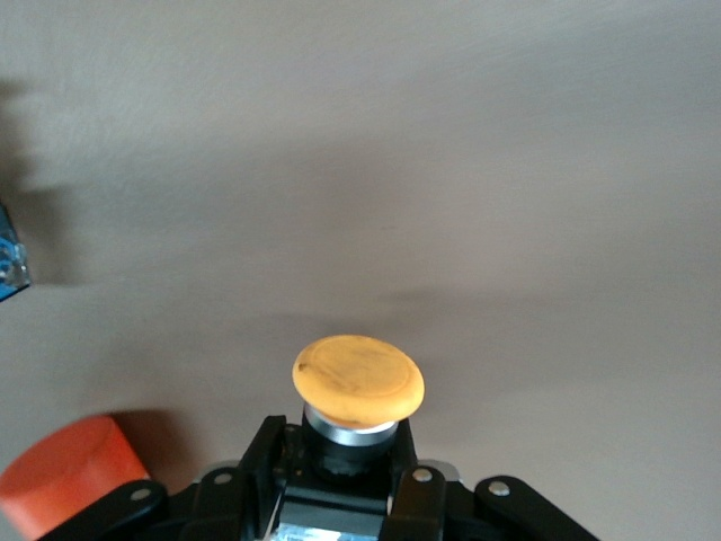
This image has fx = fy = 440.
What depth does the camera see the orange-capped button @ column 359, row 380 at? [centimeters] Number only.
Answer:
12.0
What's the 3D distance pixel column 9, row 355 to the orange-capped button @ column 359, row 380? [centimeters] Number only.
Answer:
17.5
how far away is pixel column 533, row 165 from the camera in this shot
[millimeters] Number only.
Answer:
155
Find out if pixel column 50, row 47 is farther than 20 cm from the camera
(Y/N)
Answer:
N
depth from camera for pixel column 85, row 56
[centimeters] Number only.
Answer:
14.6
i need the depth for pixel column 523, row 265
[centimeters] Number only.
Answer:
16.9
